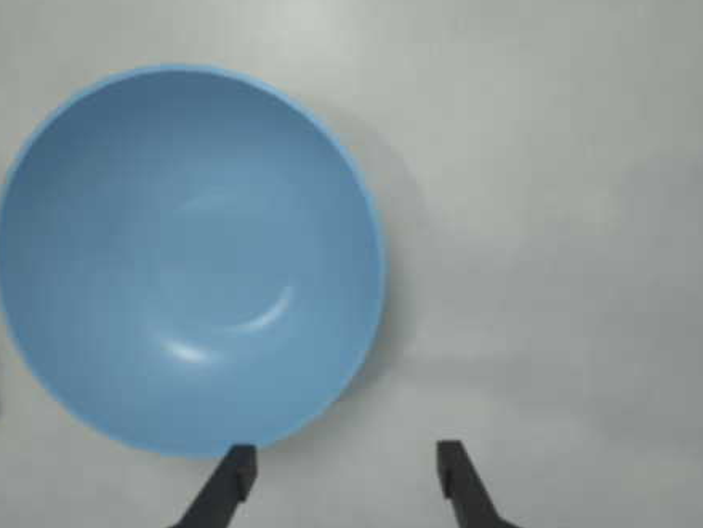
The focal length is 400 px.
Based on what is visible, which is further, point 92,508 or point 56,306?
point 92,508

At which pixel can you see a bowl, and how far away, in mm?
[188,260], 230 mm

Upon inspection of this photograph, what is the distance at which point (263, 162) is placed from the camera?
21.4 centimetres

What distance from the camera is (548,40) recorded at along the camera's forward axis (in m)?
0.211

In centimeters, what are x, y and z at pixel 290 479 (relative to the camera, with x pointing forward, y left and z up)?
(24.5, 3.6, -13.1)

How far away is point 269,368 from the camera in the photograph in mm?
221

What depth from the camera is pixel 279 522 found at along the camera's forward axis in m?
0.248

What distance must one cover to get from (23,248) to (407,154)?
19.8 centimetres

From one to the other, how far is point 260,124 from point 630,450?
279mm

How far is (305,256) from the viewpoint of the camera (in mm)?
225

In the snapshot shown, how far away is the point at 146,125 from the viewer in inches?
7.91

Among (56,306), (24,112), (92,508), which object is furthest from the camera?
(92,508)

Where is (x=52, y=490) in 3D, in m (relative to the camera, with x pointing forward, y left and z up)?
(0.253, 0.184, -0.139)

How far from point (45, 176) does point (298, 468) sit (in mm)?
206

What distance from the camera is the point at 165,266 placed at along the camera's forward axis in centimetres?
23.1

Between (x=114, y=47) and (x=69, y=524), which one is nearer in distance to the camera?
(x=114, y=47)

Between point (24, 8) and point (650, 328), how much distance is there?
393 mm

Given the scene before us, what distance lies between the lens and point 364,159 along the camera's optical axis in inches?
8.76
